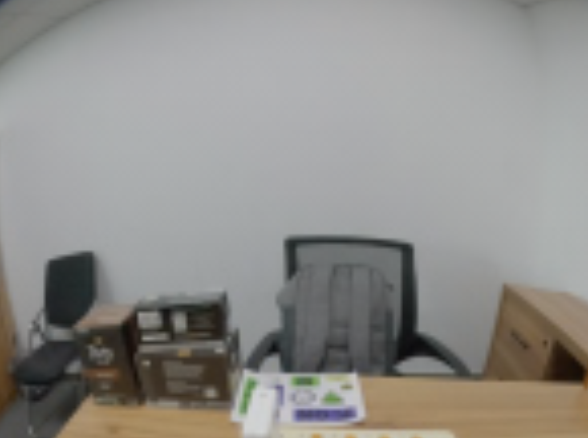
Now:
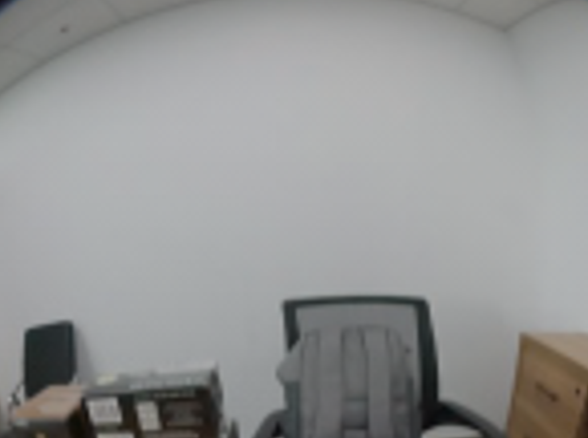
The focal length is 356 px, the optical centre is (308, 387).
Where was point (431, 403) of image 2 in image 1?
[408, 335]
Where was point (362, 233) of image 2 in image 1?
[365, 179]
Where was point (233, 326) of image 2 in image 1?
[242, 256]
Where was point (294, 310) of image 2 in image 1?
[294, 247]
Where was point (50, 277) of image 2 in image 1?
[72, 213]
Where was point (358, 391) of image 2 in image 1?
[343, 318]
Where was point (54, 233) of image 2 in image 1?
[77, 173]
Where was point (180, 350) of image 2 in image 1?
[192, 277]
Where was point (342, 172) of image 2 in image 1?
[350, 124]
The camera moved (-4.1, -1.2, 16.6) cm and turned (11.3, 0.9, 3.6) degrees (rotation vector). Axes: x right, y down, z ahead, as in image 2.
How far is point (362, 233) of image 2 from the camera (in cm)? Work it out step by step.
In image 1: (365, 179)
Lens distortion: too large to triangulate
Depth ≈ 132.5 cm
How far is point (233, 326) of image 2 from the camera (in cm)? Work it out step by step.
In image 1: (242, 256)
Lens distortion: too large to triangulate
Depth ≈ 143.8 cm
